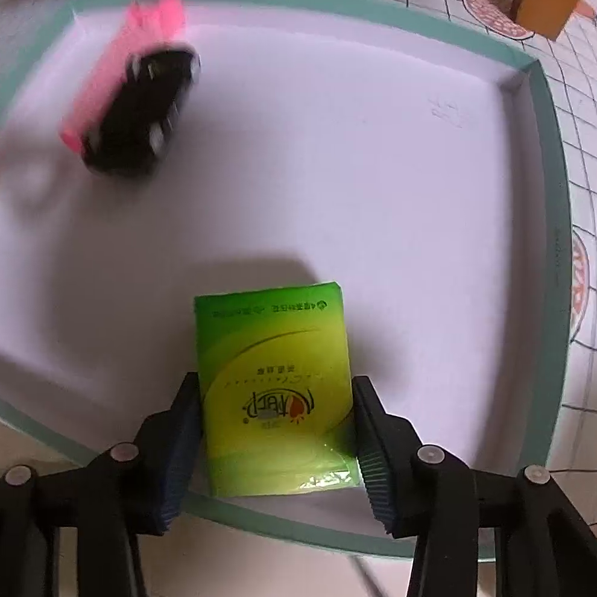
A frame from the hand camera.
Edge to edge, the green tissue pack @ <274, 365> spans 4.4 cm.
